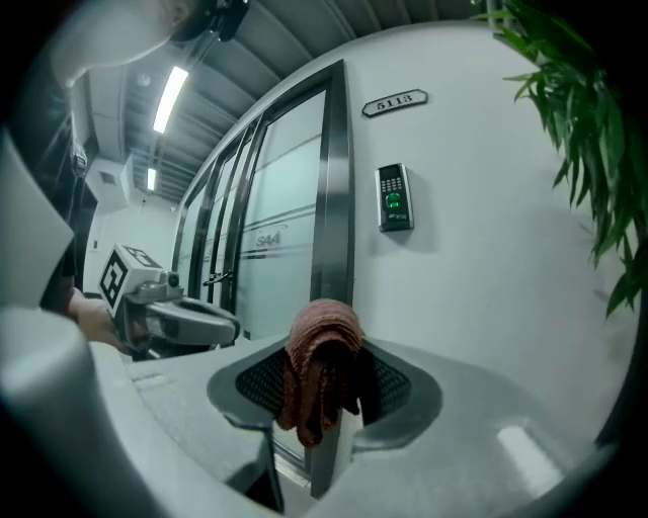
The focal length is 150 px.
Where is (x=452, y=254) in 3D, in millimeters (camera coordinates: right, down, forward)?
(288, -11, 290)

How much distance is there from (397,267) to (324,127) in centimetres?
73.8

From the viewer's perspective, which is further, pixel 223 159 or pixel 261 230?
pixel 223 159

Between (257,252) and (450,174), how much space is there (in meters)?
0.856

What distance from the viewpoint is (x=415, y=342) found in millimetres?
299

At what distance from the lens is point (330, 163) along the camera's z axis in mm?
482

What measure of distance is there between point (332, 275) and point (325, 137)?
2.088 feet

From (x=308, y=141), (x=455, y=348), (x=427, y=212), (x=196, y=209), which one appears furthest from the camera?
(x=196, y=209)

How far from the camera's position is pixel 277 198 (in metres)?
0.759

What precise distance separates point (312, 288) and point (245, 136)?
1.550 meters

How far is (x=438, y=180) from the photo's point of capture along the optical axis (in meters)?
0.322

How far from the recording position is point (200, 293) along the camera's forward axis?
1234mm

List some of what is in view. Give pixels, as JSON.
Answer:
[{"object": "reddish-brown cloth", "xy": [319, 363]}, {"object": "room number plate", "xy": [394, 102]}]

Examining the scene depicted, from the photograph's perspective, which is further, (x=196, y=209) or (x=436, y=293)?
(x=196, y=209)

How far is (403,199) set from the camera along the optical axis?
0.339 metres

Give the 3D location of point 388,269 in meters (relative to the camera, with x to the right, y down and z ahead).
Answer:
(0.159, 0.026, 0.368)

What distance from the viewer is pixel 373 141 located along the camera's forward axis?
0.447m

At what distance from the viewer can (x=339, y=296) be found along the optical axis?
0.392m
